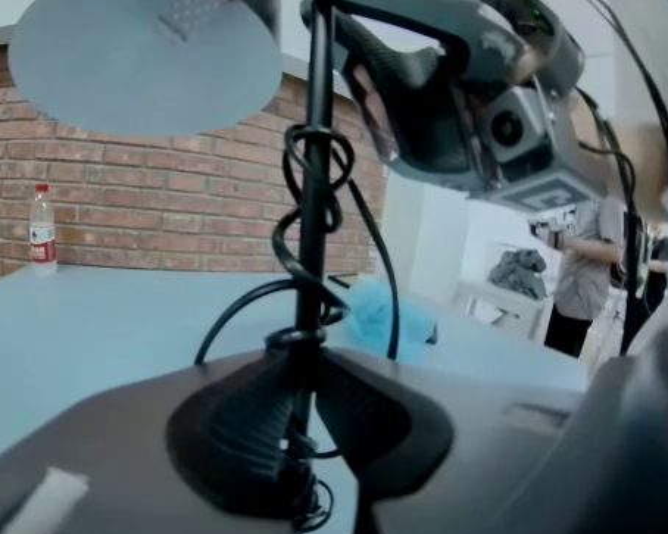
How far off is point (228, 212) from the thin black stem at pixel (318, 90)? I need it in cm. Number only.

61.9

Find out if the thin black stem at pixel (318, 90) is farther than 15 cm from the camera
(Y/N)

N

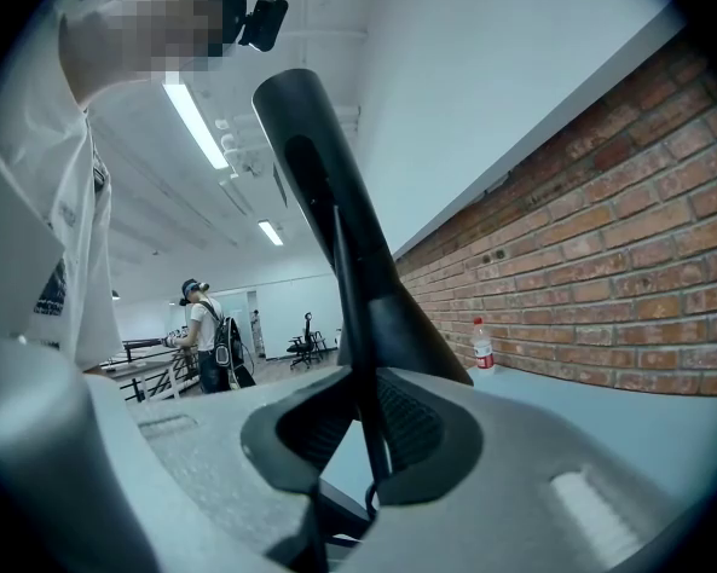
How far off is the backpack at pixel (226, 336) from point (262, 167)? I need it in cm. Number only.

189.5

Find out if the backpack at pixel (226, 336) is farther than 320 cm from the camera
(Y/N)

N

